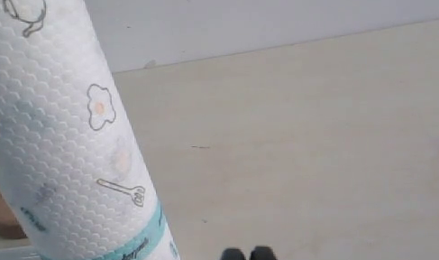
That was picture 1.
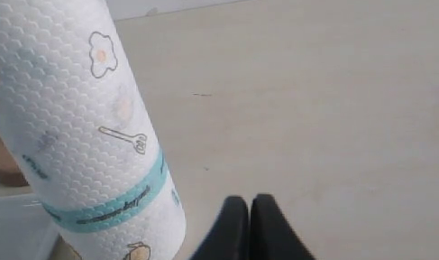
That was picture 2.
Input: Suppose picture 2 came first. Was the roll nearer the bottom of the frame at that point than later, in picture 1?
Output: no
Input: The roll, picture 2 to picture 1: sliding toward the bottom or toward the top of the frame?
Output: toward the bottom
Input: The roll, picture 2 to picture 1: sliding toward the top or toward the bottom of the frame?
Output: toward the bottom
